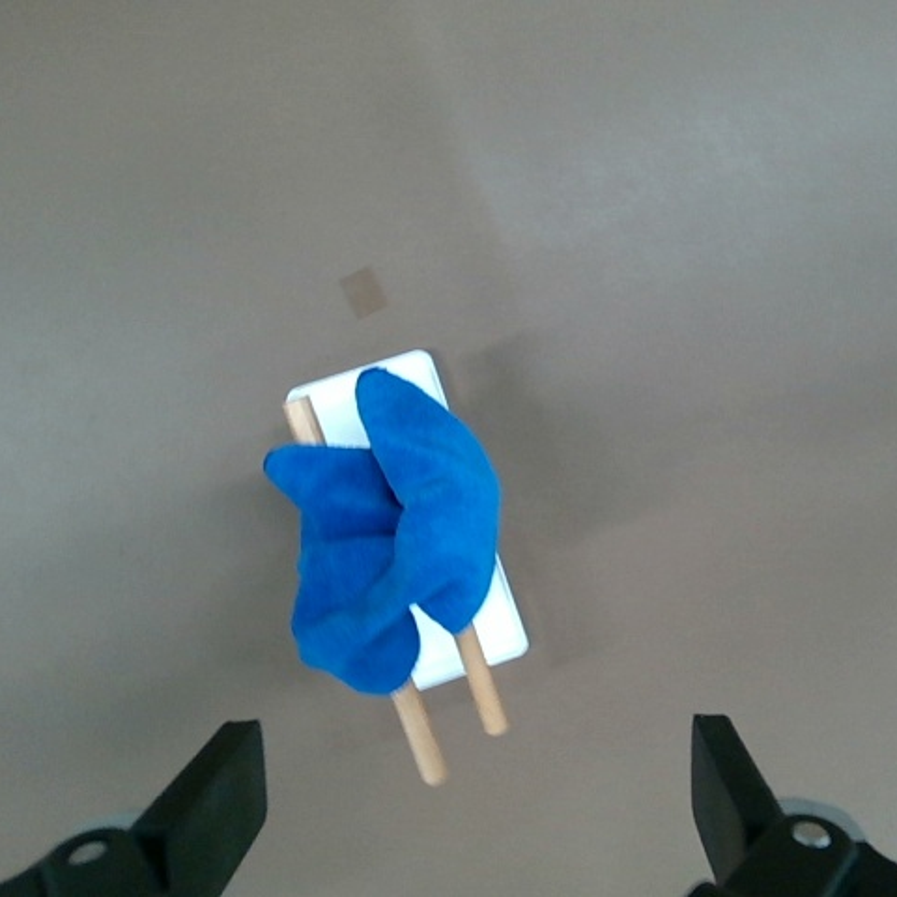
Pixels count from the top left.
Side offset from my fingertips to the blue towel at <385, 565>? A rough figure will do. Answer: Looks like 6 cm to the left.
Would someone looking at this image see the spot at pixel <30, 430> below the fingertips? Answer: No.
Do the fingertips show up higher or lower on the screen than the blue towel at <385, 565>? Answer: In the shot, the fingertips appear lower than the blue towel at <385, 565>.
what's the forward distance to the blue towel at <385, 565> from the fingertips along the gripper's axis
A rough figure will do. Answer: Something like 21 cm.
